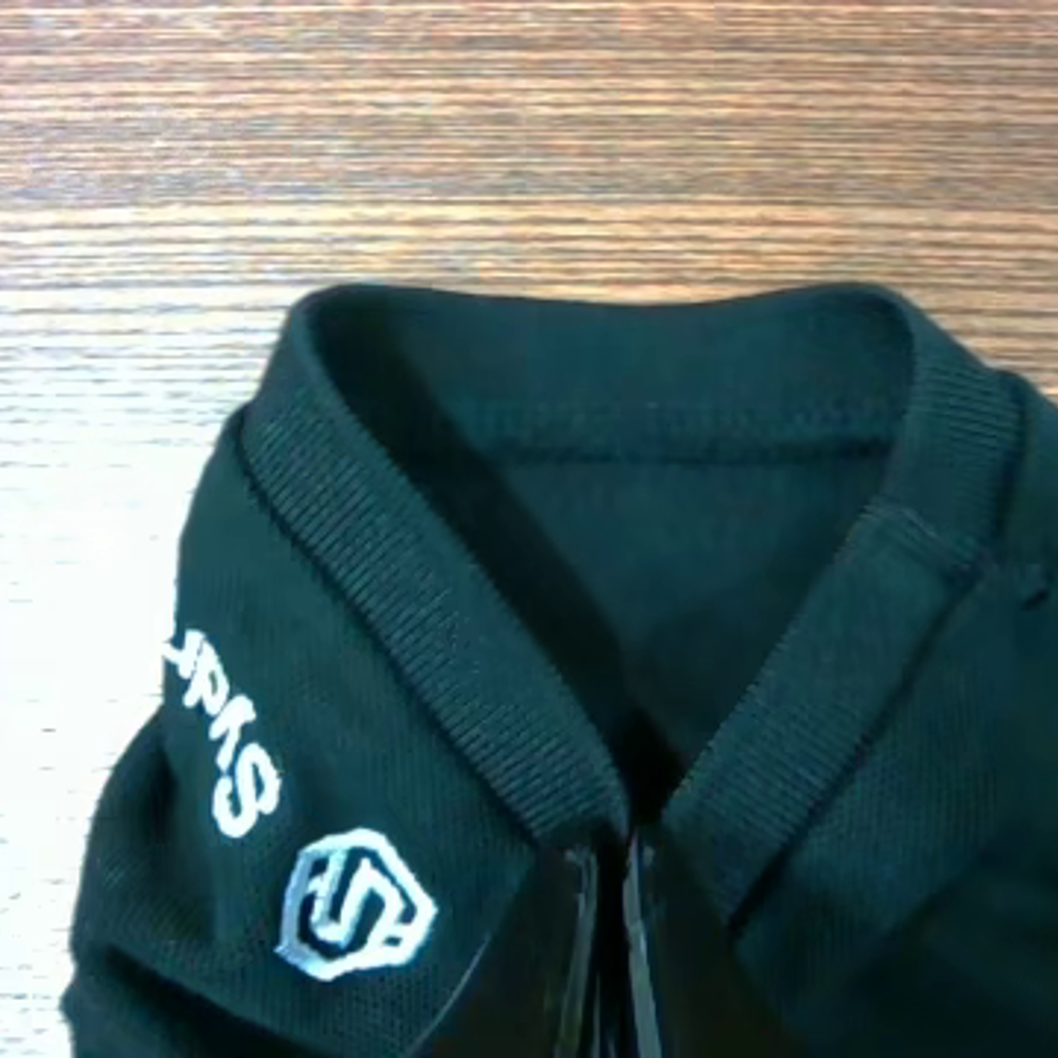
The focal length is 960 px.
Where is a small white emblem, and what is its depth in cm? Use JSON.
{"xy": [348, 868], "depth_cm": 10.6}
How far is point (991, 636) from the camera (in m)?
0.114
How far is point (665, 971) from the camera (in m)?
0.064
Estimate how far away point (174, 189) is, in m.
0.142
